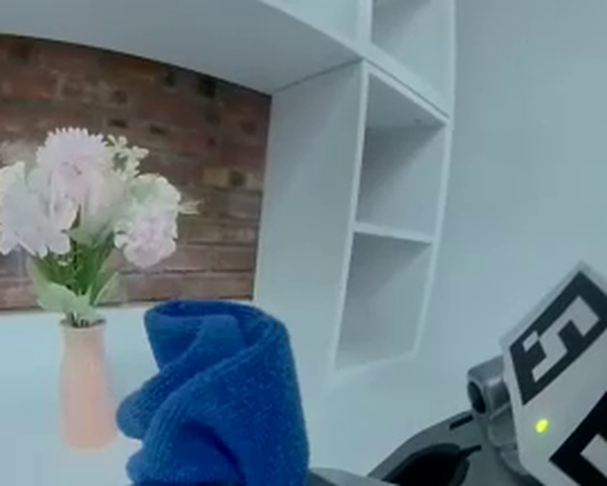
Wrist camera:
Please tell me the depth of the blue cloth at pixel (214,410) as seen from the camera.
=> 3 in
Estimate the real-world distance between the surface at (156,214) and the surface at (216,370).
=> 6 in
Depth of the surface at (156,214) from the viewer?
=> 8 in
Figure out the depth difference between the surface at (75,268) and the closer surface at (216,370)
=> 6 in
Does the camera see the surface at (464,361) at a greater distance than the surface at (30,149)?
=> Yes
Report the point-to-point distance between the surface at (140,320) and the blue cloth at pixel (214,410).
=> 20 in
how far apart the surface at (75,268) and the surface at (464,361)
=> 29 in
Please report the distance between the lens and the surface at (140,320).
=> 21 in
